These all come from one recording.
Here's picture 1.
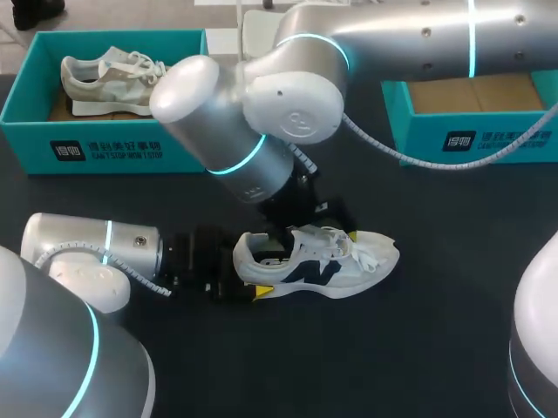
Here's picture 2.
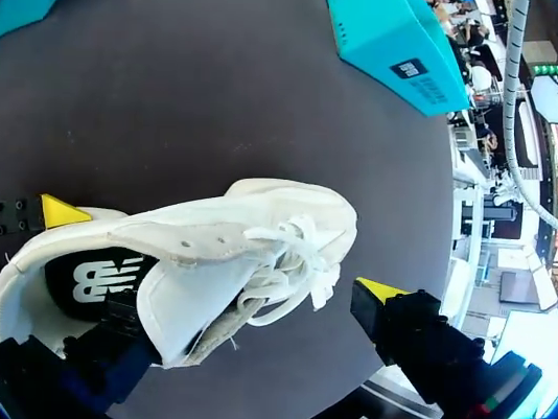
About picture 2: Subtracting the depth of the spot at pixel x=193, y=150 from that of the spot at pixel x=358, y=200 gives 11.8 cm.
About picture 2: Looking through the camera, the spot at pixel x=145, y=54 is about 13.4 cm away.
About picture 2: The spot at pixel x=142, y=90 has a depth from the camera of 14.0 cm.
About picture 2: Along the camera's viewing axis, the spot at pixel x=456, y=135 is 158.8 cm out.
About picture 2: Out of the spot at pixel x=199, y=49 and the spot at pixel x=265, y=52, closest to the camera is the spot at pixel x=199, y=49.
